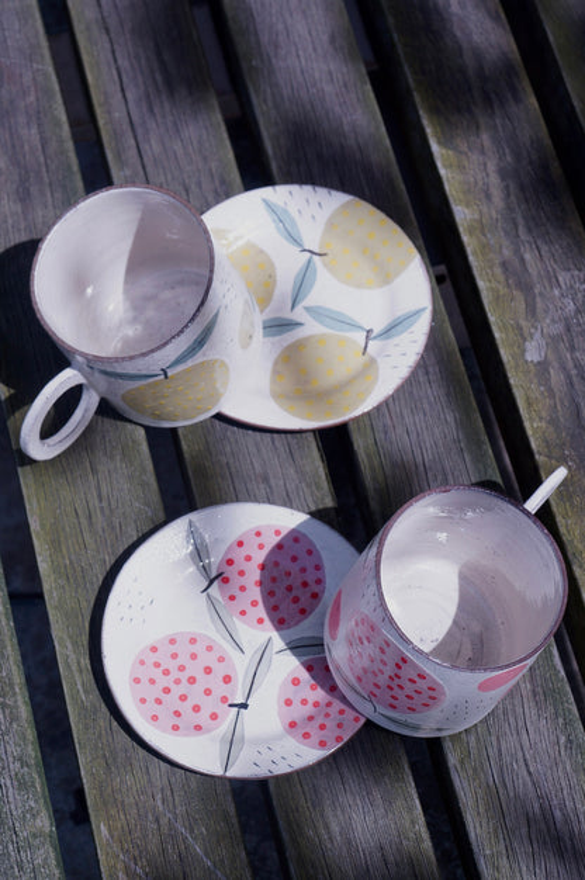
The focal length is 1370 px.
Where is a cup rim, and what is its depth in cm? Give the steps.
Position in the image: (523, 513)
Opposite edges: (408, 501), (537, 654)
Size in the image = √((537 - 408)² + (654 - 501)²) = 200 px
Real size ≈ 8.1 cm
Depth = focal length · real size / size in the image = 1370 · 8.1 / 200 = 55.5 cm
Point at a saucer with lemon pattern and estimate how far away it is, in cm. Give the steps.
Position in the image: (324, 302)
Opposite edges: (298, 184), (343, 421)
Size in the image = √((343 - 298)² + (421 - 184)²) = 241 px
Real size ≈ 12.0 cm
Depth = focal length · real size / size in the image = 1370 · 12.0 / 241 = 68.2 cm
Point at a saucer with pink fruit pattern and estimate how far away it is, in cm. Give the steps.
Position in the image: (231, 640)
Opposite edges: (228, 505), (234, 775)
Size in the image = √((234 - 228)² + (775 - 505)²) = 270 px
Real size ≈ 12.7 cm
Depth = focal length · real size / size in the image = 1370 · 12.7 / 270 = 64.4 cm
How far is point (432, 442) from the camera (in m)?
0.684
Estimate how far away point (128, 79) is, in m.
0.731
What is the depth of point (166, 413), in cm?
64.1
